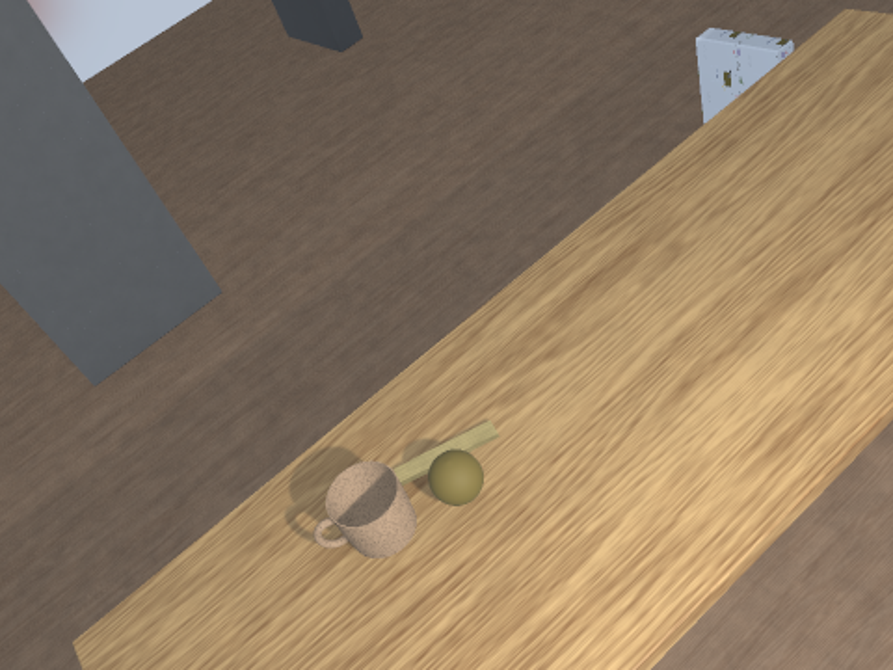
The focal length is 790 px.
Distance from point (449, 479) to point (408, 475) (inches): 4.0
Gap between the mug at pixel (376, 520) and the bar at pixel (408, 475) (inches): 0.6
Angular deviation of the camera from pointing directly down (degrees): 48
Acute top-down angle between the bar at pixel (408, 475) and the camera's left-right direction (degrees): 21
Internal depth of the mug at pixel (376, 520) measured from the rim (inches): 2.8
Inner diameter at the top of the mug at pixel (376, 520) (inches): 3.5
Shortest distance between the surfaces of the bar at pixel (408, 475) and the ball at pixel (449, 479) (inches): 1.0
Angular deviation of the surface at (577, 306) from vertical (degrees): 90
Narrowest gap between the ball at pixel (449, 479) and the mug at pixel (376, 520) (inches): 1.1
